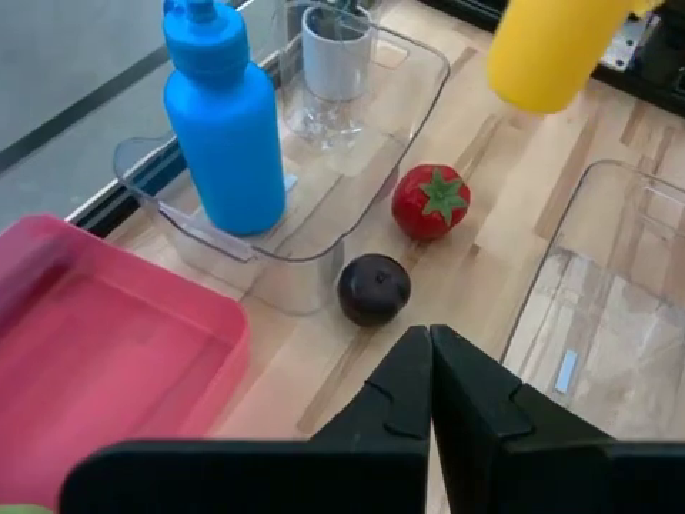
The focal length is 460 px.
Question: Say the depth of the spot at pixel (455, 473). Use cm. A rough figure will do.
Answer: about 8 cm

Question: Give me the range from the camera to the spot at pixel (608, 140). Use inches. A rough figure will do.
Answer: about 20 in

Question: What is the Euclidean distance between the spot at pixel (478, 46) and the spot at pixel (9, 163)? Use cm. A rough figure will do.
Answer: about 157 cm

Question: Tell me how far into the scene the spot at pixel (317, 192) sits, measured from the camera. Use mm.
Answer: about 451 mm

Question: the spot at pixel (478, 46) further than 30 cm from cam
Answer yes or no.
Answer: yes

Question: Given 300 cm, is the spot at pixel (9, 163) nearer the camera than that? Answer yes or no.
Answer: yes

